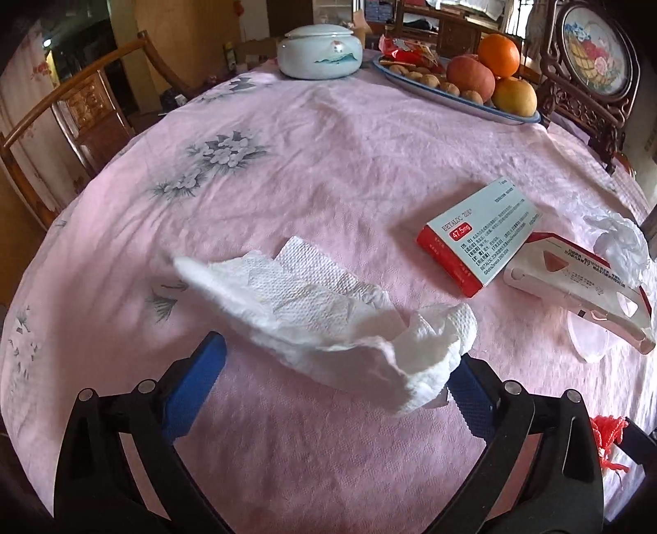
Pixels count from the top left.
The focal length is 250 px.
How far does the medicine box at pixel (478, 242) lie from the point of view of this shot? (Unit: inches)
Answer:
The depth is 4.6 inches.
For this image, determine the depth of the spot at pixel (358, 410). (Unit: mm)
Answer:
91 millimeters from the camera.
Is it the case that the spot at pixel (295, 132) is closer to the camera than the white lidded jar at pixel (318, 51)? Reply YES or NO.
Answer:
YES
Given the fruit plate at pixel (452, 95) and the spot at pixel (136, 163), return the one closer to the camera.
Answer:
Pretty sure it's the spot at pixel (136, 163).
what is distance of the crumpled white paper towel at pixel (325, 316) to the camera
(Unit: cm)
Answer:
That's 11.2 centimeters.
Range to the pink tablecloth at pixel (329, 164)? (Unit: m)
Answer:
0.174 meters or so.
